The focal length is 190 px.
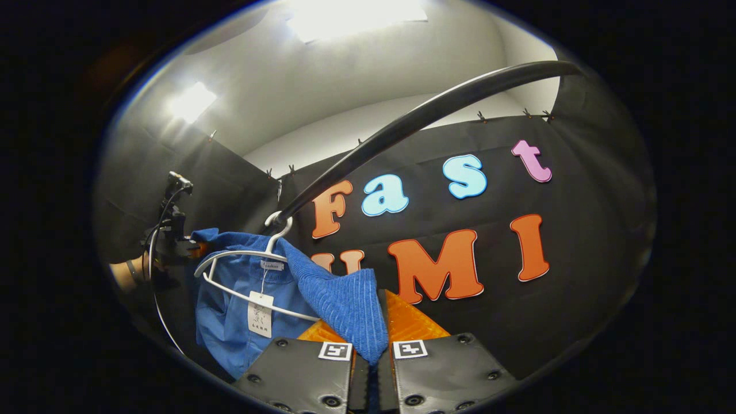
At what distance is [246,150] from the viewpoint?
206.7 cm

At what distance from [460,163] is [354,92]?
4.701 feet

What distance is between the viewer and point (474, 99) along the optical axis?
0.094 meters

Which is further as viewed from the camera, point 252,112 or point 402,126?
point 252,112

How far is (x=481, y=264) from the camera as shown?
62.0 cm

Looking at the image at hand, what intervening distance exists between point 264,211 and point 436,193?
1080mm

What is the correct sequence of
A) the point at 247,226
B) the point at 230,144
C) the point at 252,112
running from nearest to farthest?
1. the point at 247,226
2. the point at 252,112
3. the point at 230,144

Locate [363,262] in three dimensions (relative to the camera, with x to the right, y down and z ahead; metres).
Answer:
(-0.029, 0.282, 0.864)

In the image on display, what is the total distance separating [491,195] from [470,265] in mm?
356

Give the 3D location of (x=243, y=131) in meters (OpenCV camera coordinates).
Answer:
(-1.593, -1.146, 1.715)

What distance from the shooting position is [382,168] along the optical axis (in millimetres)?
1011

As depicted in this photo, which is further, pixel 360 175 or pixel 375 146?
pixel 360 175

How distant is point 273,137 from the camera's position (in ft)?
6.407

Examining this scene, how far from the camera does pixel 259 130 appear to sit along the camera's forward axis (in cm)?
178.7

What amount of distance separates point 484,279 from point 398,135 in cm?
73.7

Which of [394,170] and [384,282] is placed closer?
[384,282]

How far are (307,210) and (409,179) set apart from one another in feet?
2.223

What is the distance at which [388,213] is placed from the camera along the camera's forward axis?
0.899 m

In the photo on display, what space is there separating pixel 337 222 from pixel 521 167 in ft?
3.418

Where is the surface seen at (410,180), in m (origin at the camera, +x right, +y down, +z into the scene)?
(0.206, -0.176, 0.907)

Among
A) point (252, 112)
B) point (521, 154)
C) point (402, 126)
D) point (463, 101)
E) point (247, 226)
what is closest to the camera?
point (463, 101)

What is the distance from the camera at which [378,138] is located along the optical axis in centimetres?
14.6

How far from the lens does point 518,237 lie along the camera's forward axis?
57.6 cm
